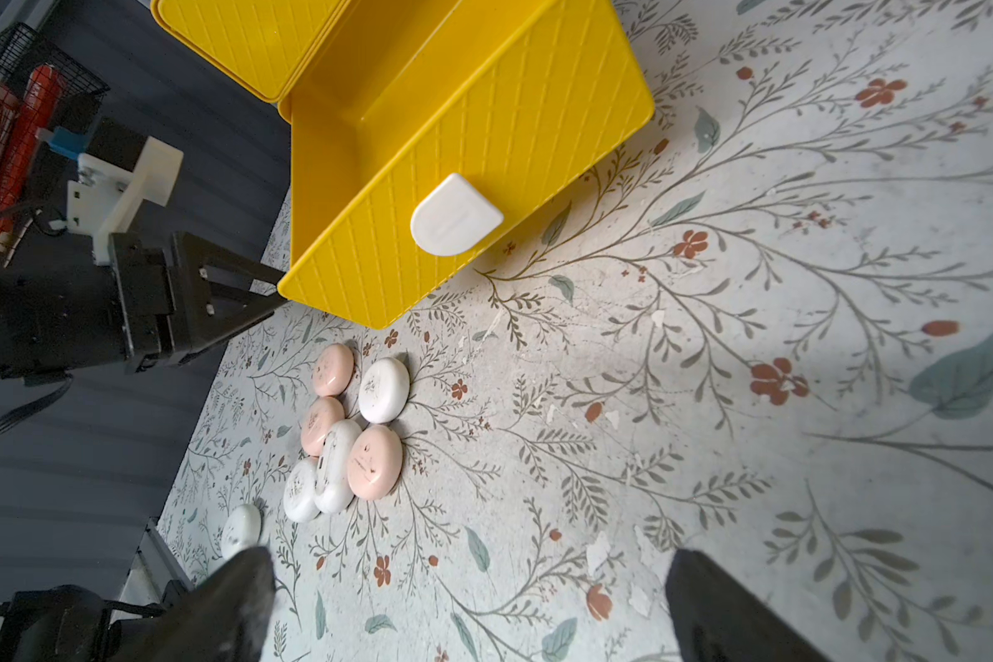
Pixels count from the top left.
The remaining forward travel before the fingers are even with the pulled-out lowest yellow plastic drawer seen at 465,99 is 0.114 m.
The horizontal and vertical correction to target the pulled-out lowest yellow plastic drawer seen at 465,99 is 0.005 m left and 0.090 m up.
